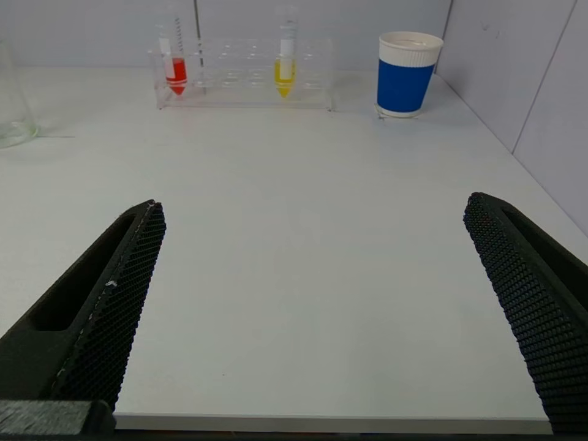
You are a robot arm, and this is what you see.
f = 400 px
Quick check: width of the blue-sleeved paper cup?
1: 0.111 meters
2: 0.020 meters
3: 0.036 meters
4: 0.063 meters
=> 4
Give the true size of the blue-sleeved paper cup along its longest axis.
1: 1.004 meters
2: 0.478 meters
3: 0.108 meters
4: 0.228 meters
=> 3
